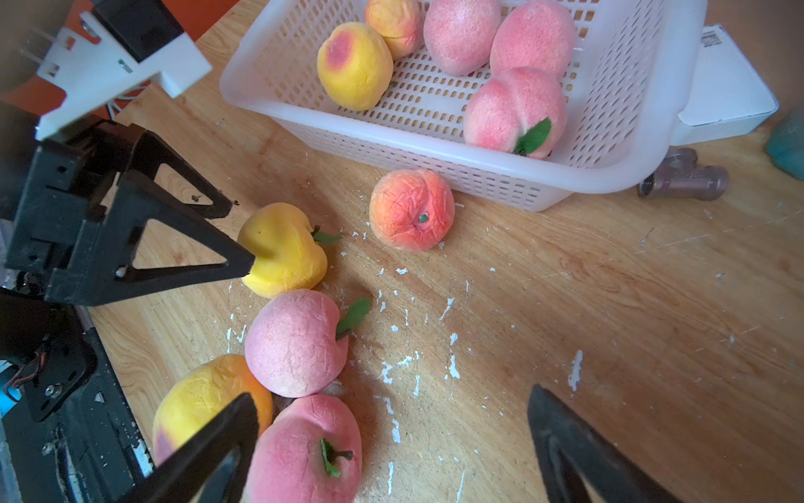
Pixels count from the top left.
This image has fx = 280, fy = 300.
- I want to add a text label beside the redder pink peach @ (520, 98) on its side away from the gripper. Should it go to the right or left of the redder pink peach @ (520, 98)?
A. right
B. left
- A. right
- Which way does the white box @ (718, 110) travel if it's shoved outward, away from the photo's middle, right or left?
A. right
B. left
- A. right
